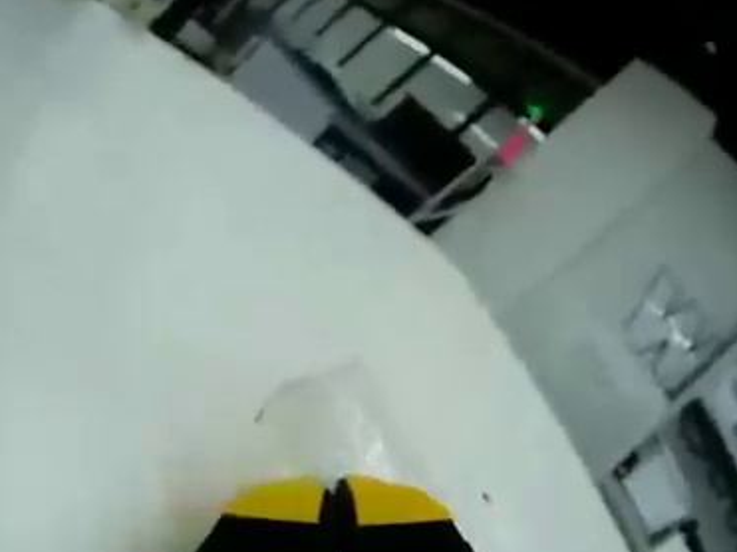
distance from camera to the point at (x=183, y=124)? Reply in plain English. About 23.7 cm from the camera.
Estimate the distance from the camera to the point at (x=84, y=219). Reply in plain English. Maybe 12.0 cm.
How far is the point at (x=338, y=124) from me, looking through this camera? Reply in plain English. Depth: 153.4 cm.
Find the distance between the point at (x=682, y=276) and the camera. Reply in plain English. I'd say 149.8 cm.
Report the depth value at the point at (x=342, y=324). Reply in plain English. Around 22.7 cm.
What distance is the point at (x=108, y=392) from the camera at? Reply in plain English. About 9.0 cm.
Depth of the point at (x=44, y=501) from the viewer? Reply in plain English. Roughly 5.7 cm.
